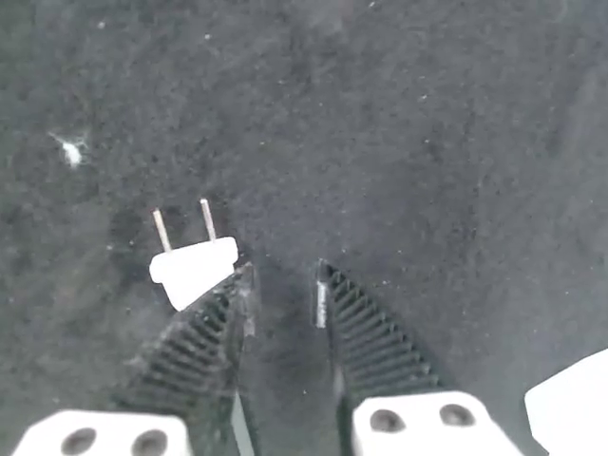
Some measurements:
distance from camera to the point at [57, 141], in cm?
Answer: Its depth is about 11.0 centimetres.
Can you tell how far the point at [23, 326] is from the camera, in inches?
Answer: Roughly 4.6 inches from the viewpoint.
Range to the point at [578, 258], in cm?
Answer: It's about 17.1 centimetres away.
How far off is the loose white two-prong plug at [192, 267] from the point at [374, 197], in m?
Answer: Close to 0.061 metres.
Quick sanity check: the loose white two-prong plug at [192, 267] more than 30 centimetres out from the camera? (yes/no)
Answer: No
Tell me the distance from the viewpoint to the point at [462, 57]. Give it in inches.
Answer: About 5.4 inches from the camera.
